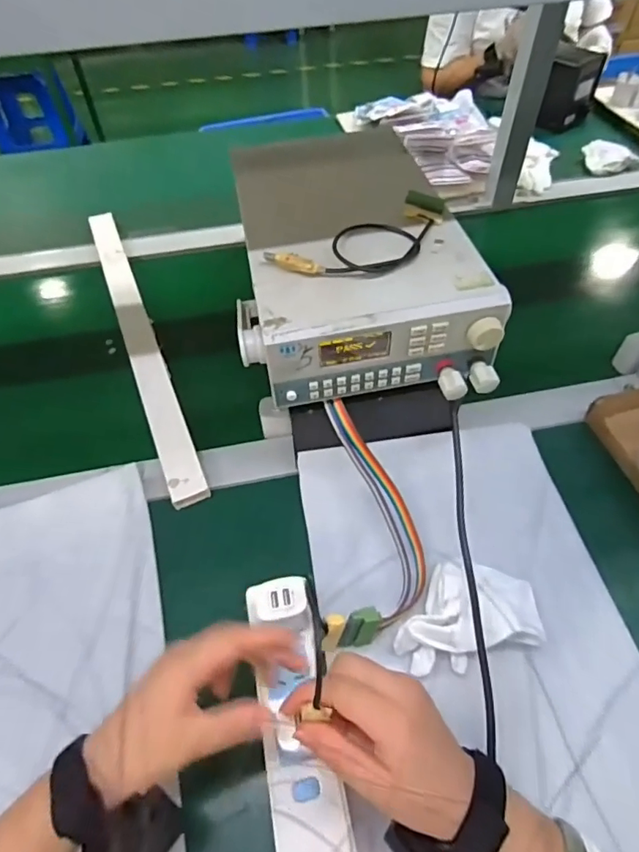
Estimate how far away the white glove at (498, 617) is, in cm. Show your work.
Opposite edges: (393, 638), (546, 638)
Physical span: about 13.2 cm
Span in the image = 546 - 393 = 153 px
Focal length: about 510 px
Depth = focal length * physical span / span in the image = 510 * 13.2 / 153 = 44.0 cm
